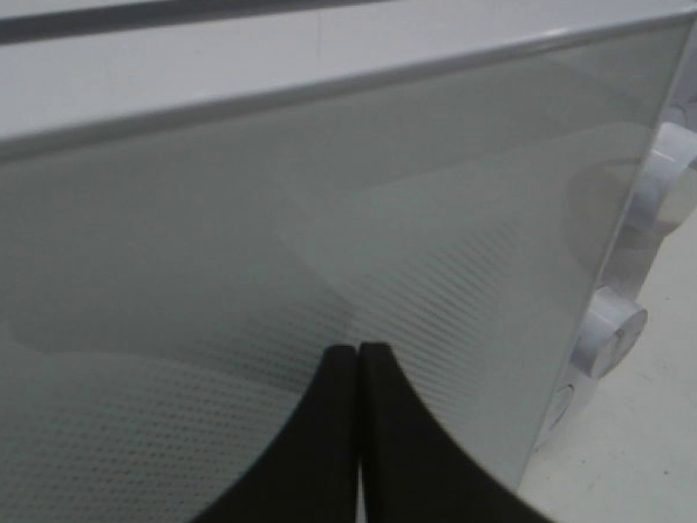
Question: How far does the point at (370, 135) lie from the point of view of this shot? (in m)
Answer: 0.099 metres

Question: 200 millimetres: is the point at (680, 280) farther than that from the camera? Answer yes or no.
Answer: yes

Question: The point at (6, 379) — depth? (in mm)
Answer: 84 millimetres

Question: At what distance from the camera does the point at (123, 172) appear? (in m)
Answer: 0.078 metres

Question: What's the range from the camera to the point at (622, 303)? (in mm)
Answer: 236 millimetres

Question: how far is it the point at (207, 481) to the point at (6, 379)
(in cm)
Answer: 5.1 centimetres

